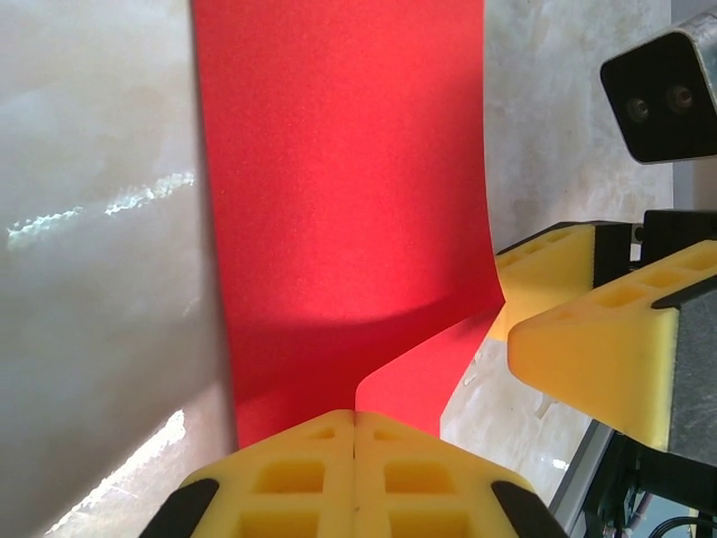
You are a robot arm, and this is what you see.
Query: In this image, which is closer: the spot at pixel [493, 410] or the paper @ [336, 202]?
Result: The paper @ [336, 202], I think.
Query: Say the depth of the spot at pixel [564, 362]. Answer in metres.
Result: 0.108 m or so.
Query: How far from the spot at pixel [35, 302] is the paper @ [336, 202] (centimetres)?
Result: About 7.4 cm.
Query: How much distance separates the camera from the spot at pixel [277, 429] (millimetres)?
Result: Its depth is about 114 mm.
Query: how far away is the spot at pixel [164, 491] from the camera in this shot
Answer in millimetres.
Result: Maybe 101 mm.
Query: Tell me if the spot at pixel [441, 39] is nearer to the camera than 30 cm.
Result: Yes.
